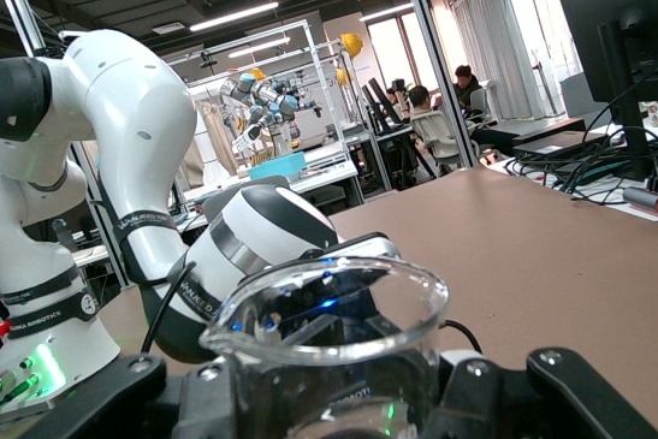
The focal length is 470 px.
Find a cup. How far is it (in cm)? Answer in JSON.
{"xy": [367, 363], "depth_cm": 10.1}
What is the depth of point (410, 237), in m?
1.037
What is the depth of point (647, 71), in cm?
96.6
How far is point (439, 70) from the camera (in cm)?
150.5
